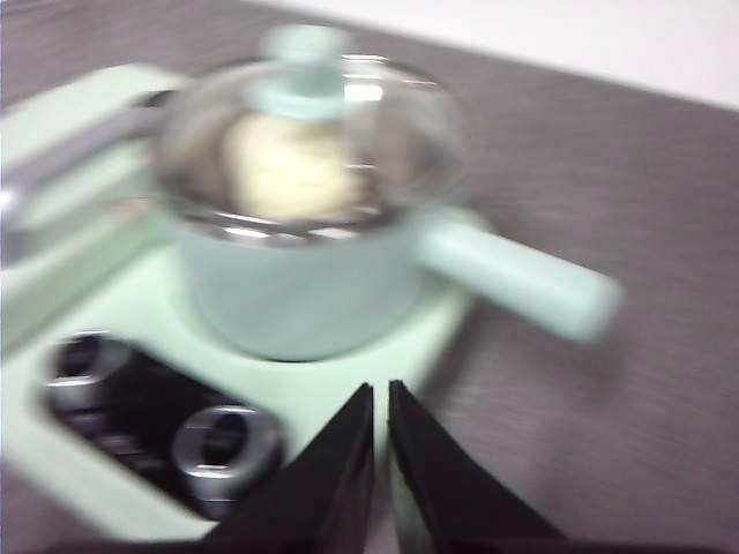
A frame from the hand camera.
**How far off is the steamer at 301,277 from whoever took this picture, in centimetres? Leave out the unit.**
22.1

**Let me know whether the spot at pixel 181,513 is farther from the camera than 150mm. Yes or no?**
Yes.

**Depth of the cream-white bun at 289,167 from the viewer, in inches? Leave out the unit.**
10.3

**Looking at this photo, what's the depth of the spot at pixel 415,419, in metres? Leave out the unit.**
0.100

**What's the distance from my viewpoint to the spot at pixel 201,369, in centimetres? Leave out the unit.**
26.1

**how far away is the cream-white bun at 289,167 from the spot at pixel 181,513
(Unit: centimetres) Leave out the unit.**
16.2

